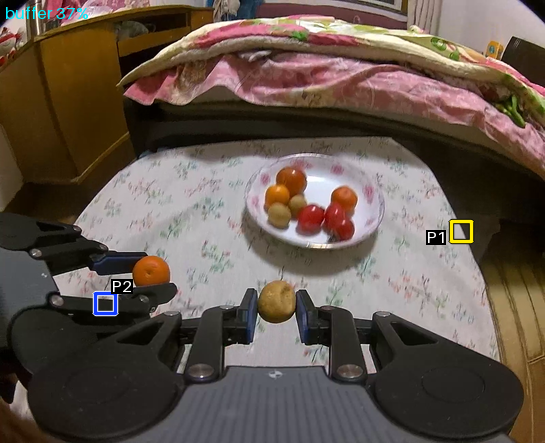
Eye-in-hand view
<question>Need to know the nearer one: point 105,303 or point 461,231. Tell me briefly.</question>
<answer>It's point 105,303.</answer>
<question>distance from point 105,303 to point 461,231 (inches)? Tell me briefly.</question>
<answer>Around 16.9 inches, point to point.</answer>
